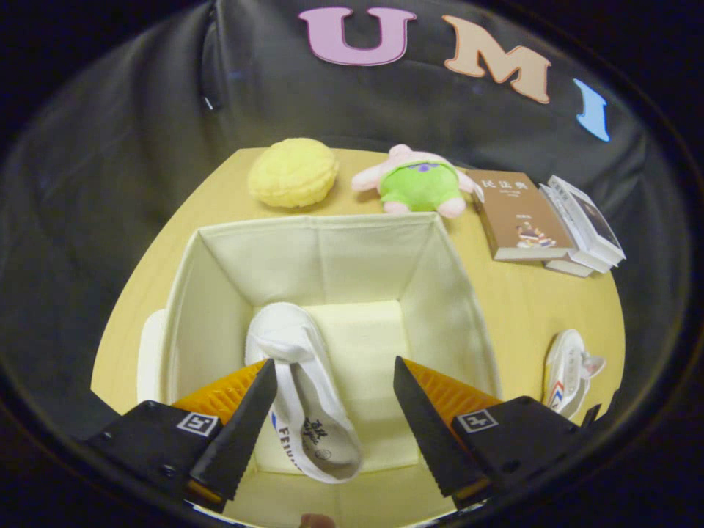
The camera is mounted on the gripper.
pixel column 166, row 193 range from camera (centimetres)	63.4
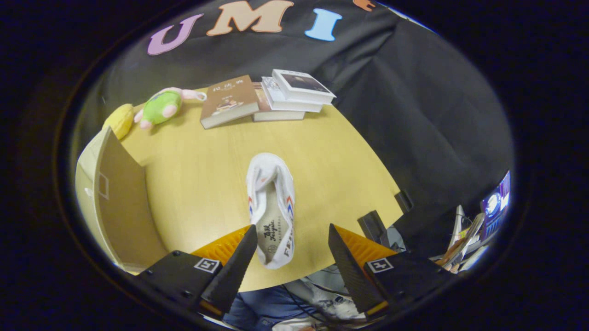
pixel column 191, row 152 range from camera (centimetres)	30.5
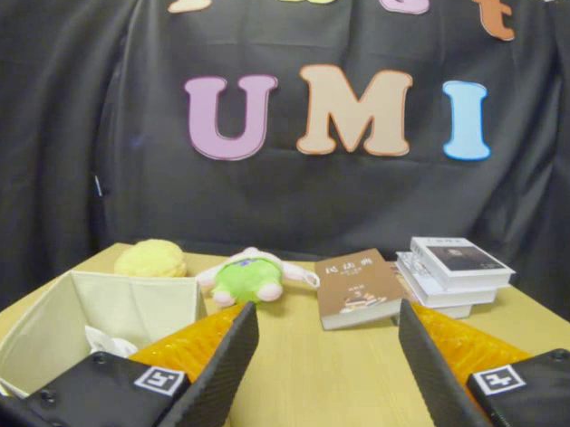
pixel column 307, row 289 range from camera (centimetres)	65.9
